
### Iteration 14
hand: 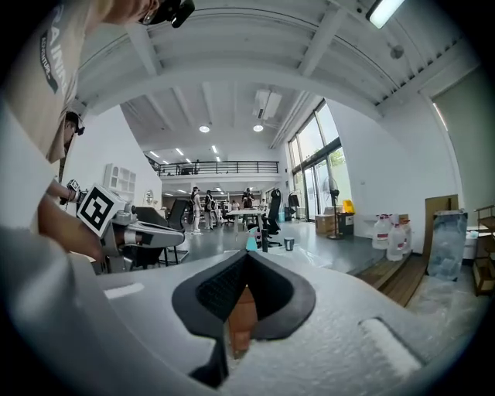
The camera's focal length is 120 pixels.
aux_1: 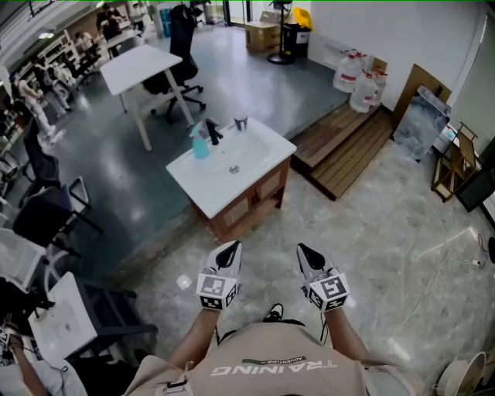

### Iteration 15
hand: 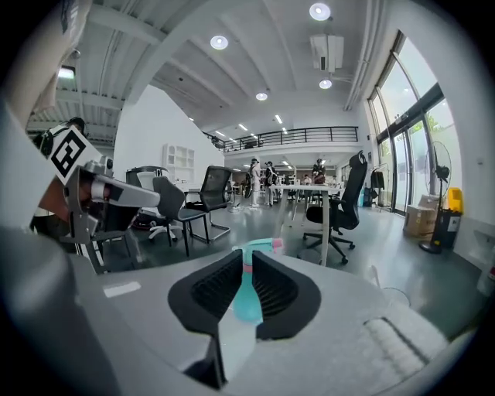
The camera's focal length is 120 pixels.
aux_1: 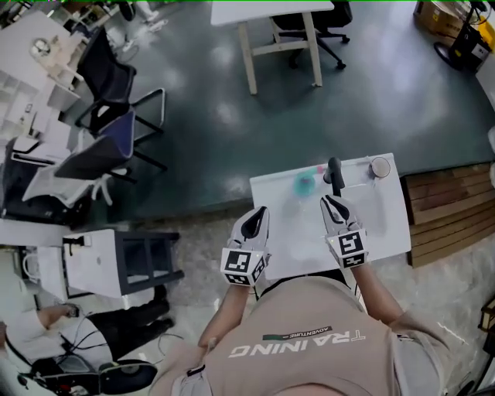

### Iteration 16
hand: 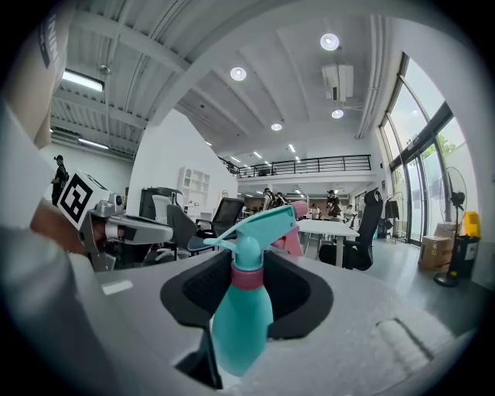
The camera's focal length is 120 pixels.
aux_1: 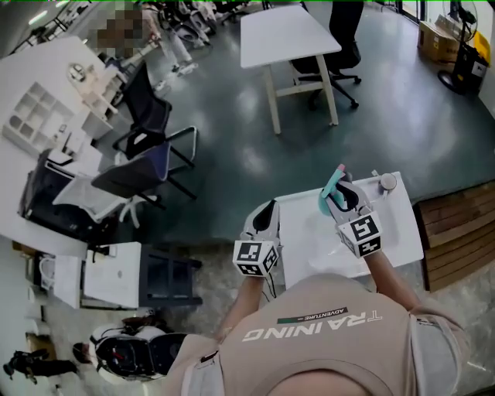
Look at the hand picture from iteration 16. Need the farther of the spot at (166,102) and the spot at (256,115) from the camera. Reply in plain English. That's the spot at (256,115).
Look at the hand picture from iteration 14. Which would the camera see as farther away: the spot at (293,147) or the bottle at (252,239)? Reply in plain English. I'd go with the spot at (293,147).
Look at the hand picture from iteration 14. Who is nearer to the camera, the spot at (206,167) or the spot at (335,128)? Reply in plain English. I'd say the spot at (335,128).
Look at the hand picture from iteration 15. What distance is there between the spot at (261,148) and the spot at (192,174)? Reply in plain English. It's about 3.80m.
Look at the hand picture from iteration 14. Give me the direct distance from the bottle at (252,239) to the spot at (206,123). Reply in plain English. It's about 7.41m.
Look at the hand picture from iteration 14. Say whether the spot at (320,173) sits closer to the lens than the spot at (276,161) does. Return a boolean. true
